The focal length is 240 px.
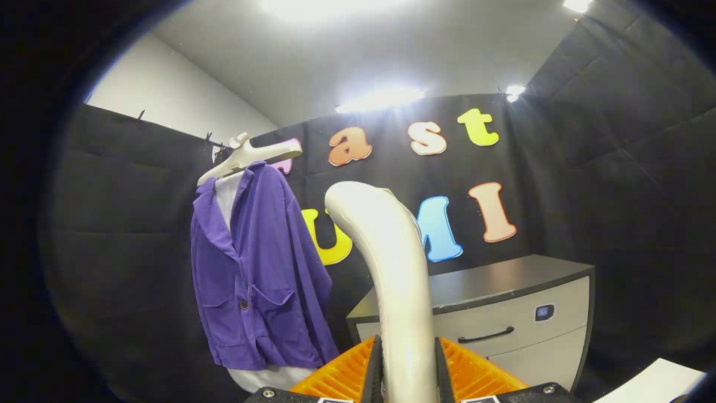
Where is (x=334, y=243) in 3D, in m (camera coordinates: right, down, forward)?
(-0.110, 0.211, 1.072)

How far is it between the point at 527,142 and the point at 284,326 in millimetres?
1308

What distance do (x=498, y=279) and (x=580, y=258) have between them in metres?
0.55

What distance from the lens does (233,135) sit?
7.749 feet

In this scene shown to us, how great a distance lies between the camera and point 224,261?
534mm

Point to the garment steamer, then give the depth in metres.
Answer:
[395, 305], 0.114 metres

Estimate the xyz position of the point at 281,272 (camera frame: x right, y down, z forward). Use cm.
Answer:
(-17.5, 17.2, 50.8)

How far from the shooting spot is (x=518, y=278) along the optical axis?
0.42m

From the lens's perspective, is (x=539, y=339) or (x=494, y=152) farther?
(x=494, y=152)

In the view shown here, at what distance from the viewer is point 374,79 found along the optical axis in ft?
8.61

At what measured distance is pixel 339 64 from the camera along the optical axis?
2.31 meters

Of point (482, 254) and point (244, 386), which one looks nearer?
point (244, 386)

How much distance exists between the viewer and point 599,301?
46.5 cm

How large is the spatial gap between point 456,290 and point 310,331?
347 mm

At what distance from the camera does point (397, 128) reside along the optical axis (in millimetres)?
1238

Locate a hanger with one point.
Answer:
(250, 153)

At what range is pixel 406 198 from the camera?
108.1 centimetres

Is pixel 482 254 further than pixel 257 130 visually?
No

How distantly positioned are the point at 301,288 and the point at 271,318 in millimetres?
110
